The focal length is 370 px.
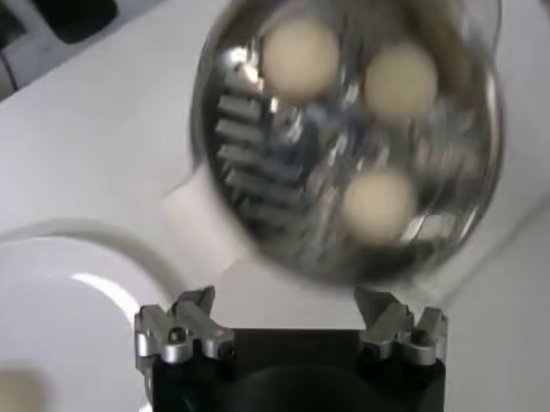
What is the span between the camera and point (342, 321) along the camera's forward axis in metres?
0.55

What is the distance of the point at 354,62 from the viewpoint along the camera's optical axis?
0.39 m

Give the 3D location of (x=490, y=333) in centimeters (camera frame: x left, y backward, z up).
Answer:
(-35.5, -60.7, -21.0)

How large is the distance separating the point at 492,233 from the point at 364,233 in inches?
14.87

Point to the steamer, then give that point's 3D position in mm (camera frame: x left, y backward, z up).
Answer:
[242,123], at (32, -361, 81)

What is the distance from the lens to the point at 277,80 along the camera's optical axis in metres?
0.35

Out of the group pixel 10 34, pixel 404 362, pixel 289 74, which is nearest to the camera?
pixel 404 362

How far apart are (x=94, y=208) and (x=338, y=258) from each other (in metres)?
0.31

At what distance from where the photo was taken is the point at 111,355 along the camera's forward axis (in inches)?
18.10

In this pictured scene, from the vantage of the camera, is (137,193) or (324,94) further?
(137,193)

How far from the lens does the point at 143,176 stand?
0.47 m

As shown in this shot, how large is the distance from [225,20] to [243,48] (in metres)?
0.07

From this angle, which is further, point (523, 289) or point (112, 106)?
point (523, 289)

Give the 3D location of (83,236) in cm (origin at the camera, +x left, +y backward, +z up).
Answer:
(24.2, -45.6, -3.9)

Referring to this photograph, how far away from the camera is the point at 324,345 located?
0.15 metres

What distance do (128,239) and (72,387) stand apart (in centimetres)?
19.7

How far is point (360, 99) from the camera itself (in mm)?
394

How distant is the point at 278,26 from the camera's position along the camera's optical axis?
35.1 centimetres
